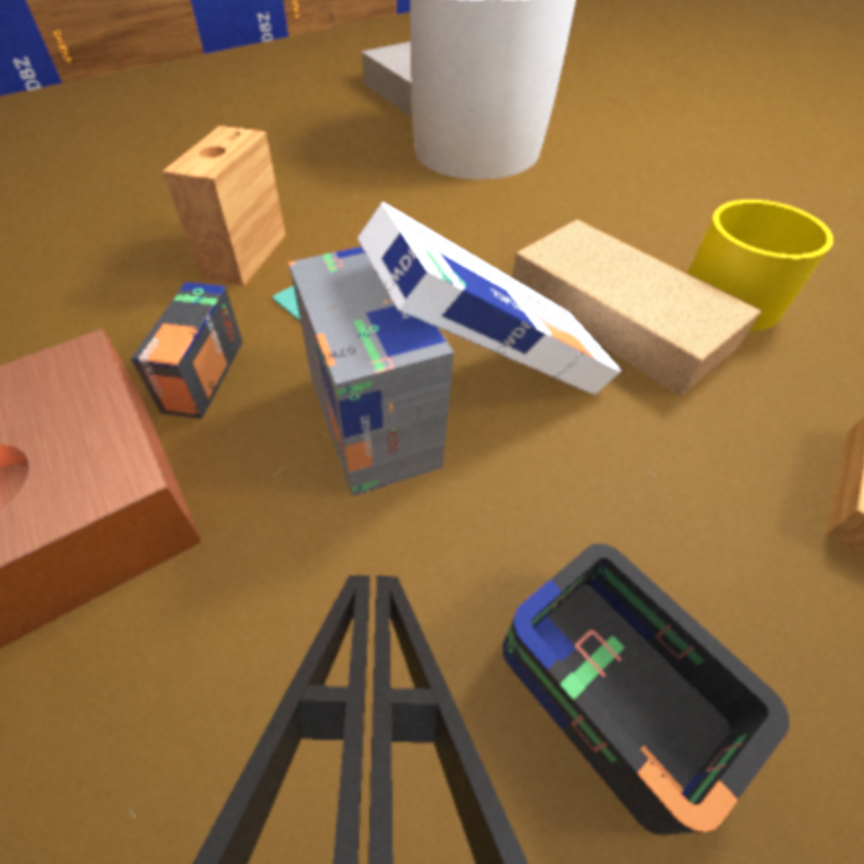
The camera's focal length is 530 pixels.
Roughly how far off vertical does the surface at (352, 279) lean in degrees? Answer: 90
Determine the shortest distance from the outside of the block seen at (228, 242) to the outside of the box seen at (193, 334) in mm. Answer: 53
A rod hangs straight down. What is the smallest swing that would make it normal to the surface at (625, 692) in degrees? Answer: 0
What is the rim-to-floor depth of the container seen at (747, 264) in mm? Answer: 45
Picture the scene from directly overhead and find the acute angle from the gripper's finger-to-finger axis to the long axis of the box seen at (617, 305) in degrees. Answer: 51
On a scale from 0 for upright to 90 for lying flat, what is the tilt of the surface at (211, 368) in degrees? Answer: 0
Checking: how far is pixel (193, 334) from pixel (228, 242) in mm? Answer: 97
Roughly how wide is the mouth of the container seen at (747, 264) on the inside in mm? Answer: 54
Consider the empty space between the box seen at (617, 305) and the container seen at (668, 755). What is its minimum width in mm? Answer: 122
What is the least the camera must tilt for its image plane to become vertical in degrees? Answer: 53
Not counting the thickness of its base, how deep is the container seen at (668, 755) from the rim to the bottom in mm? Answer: 26
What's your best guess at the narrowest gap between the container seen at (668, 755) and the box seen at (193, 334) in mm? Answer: 181
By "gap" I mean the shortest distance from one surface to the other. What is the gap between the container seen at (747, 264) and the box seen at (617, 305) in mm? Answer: 9
